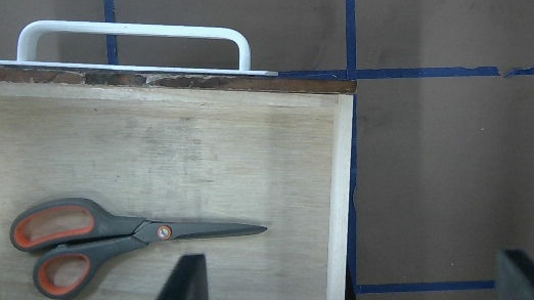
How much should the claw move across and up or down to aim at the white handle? 8.5 in left and 2.9 in up.
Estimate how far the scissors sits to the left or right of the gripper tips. 7.2 in left.
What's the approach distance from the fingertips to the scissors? 8.1 in.
